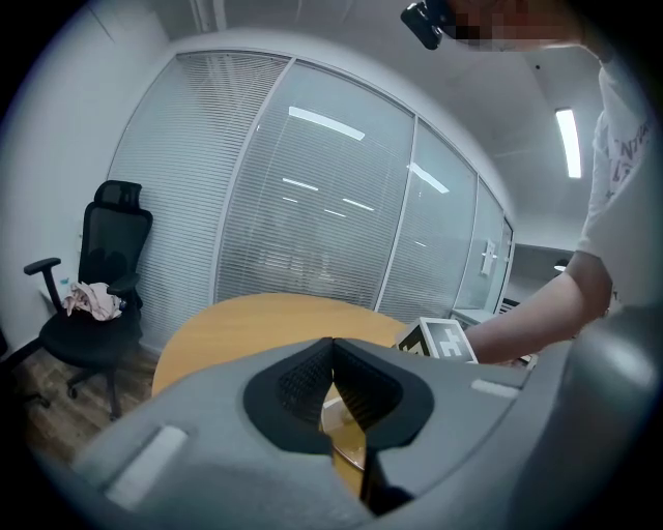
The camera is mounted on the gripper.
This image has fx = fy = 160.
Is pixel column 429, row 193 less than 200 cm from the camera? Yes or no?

Yes.

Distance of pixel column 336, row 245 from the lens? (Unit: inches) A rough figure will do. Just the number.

38

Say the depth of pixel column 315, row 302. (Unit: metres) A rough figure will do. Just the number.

0.84

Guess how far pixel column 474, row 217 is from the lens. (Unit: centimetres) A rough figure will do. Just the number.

139

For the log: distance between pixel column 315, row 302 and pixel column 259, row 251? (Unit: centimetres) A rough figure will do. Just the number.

44

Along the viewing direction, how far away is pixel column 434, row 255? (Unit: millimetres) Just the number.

1229

